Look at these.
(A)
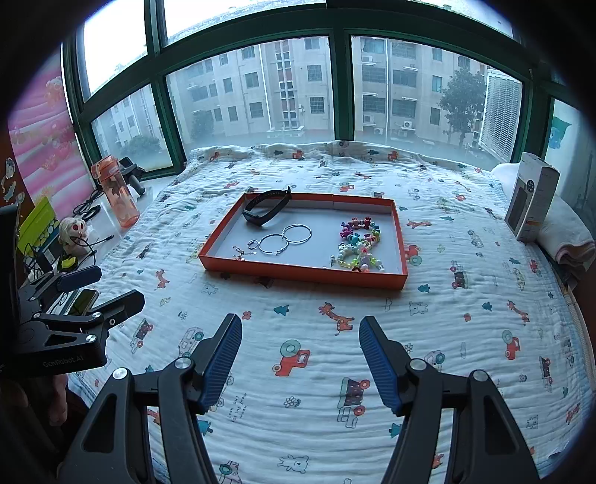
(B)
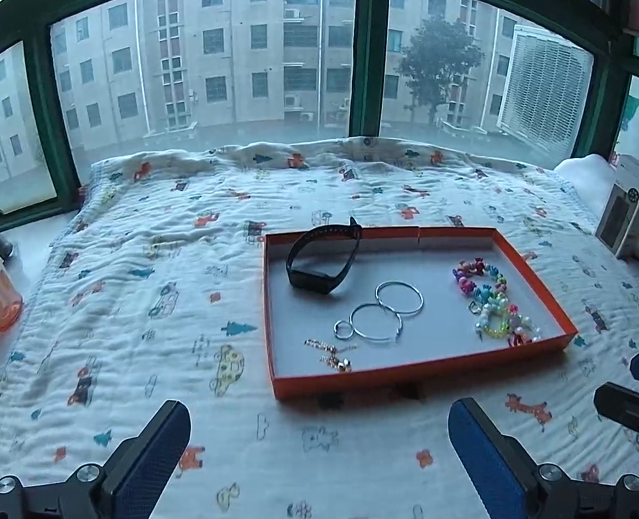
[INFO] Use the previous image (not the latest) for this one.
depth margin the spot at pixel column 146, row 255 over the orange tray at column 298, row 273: 9.0 cm
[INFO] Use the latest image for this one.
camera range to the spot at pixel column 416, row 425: 22.2 cm
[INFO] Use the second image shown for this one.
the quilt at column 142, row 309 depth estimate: 31.3 cm
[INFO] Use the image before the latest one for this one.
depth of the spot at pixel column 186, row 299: 30.5 cm
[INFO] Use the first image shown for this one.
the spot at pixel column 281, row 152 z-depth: 63.1 cm
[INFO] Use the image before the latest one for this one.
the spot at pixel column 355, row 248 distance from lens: 33.6 cm
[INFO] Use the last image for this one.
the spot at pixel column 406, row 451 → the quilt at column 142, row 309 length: 28.4 cm
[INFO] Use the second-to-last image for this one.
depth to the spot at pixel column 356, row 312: 26.7 cm
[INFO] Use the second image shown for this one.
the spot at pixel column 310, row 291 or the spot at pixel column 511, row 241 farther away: the spot at pixel column 511, row 241
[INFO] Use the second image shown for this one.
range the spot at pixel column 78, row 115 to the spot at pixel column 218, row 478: 66.9 cm
